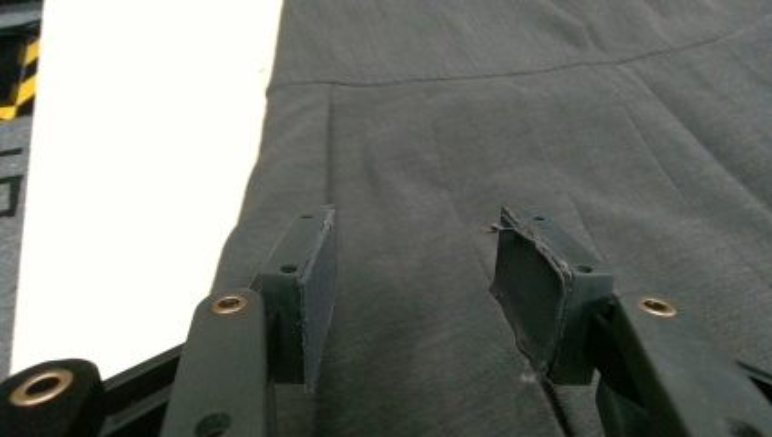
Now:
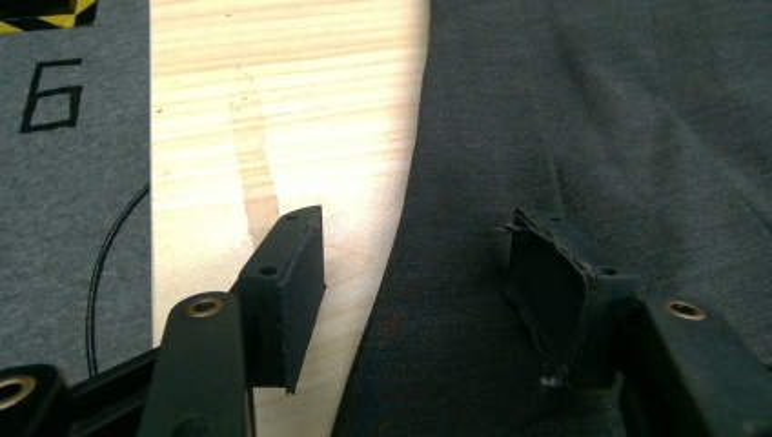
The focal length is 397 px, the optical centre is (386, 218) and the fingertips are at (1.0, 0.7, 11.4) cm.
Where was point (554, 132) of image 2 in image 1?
[353, 225]
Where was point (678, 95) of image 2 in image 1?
[459, 186]
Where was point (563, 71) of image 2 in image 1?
[365, 177]
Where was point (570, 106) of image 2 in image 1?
[367, 205]
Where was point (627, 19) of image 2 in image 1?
[413, 132]
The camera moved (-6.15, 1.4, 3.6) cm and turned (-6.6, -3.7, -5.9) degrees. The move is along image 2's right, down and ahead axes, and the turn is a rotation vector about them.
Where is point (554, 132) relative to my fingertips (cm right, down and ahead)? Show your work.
Match in image 1: (353, 225)
Lens distortion: small
Without the rotation = (353, 225) rotated by (6.6, 3.7, 5.9) degrees = (380, 177)
Disparity in x = 380 - 554 = -174 px
Pixels from centre = 380 - 386 = -6 px
Depth = (focal length * move right - pixels from centre * move ahead) / disparity = (397 * (-6.15) - (-6) * 3.6) / (-174) = (-2441.55 - (-21.6)) / (-174) = -2419.95 / (-174) = 13.9 cm
Right of the camera = (x - centre x) * depth / focal length = (554 - 386) * 13.9 / 397 = 5.9 cm
Down from the camera = (y - centre y) * depth / focal length = (132 - 218) * 13.9 / 397 = -3.0 cm
From the fingertips = (right, down, depth) - fingertips = (5.9, -3.0, 13.9) - (1.0, 0.7, 11.4) = (4.9, -3.7, 2.5) cm
Between the fingers? no
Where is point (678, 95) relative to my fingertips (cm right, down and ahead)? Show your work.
Match in image 1: (459, 186)
Lens distortion: small
Without the rotation = (459, 186) rotated by (6.6, 3.7, 5.9) degrees = (493, 148)
Disparity in x = 493 - 678 = -185 px
Pixels from centre = 493 - 386 = 107 px
Depth = (focal length * move right - pixels from centre * move ahead) / disparity = (397 * (-6.15) - 107 * 3.6) / (-185) = (-2441.55 - 385.2) / (-185) = -2826.75 / (-185) = 15.3 cm
Right of the camera: about 11.4 cm
Down from the camera: about -4.8 cm
From the fingertips = (right, down, depth) - fingertips = (11.4, -4.8, 15.3) - (1.0, 0.7, 11.4) = (10.4, -5.5, 3.9) cm
Between the fingers? no
